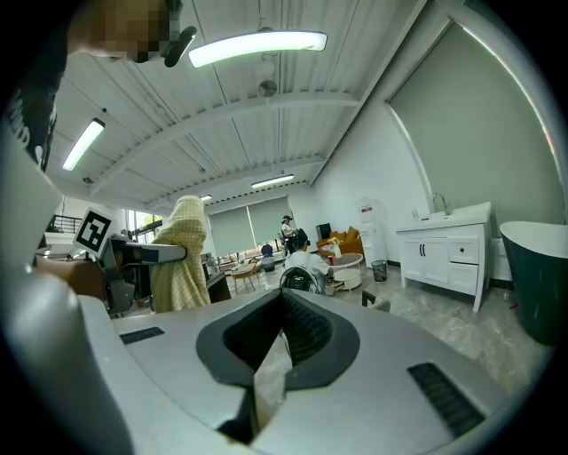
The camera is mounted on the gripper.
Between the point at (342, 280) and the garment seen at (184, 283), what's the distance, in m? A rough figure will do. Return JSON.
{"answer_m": 1.9}
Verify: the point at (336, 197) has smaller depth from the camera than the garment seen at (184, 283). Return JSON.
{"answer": false}
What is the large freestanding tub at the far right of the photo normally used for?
Bathing
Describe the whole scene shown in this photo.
A wide-angle view shows a large, bright indoor room with a white beamed ceiling, strip lights and a shiny grey floor, with the grey and black gripper in the foreground. On the right are a sink unit and a freestanding tub, while on the left a pale yellow patterned cloth hangs near some equipment with a black-and-white square marker. People, chairs and tables are visible further back, and someone with a blurred face leans in at the upper left.
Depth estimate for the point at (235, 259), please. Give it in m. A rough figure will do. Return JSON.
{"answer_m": 4.3}
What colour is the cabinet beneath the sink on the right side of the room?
White
